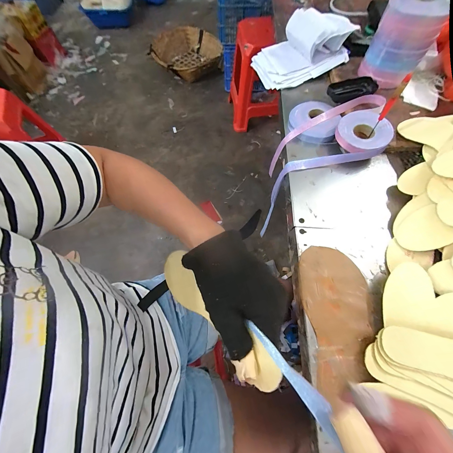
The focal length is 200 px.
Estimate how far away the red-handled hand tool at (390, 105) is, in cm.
37.8
